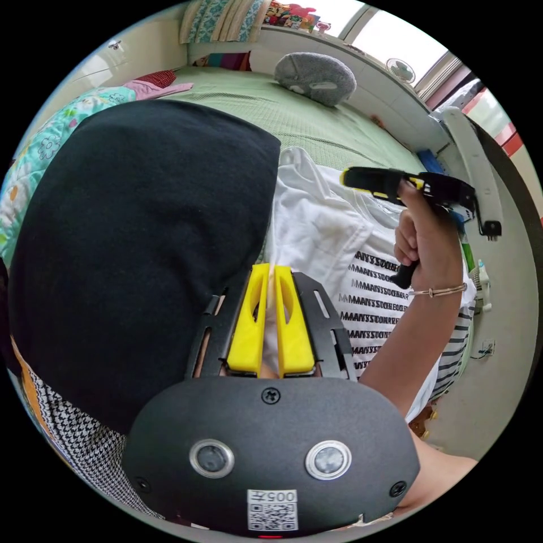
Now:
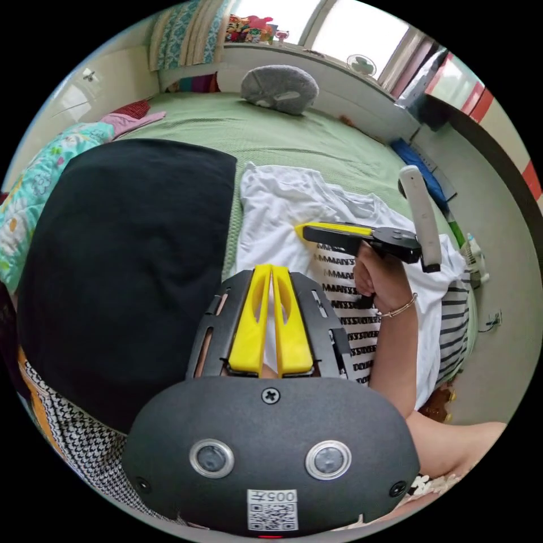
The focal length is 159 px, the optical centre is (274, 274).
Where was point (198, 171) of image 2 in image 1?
[240, 148]
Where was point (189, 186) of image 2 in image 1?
[229, 164]
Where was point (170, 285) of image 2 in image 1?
[201, 285]
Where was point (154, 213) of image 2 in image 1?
[185, 191]
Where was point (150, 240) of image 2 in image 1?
[178, 225]
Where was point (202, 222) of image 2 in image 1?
[242, 210]
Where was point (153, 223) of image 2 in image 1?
[182, 204]
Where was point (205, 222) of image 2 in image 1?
[245, 211]
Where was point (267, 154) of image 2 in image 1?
[303, 142]
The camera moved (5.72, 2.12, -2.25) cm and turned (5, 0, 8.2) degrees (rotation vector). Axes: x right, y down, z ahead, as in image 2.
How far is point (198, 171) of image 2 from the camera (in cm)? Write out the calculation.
Match in image 1: (240, 148)
Lens distortion: too large to triangulate
Depth ≈ 22.0 cm
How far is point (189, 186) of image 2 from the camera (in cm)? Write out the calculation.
Match in image 1: (229, 164)
Lens distortion: too large to triangulate
Depth ≈ 20.7 cm
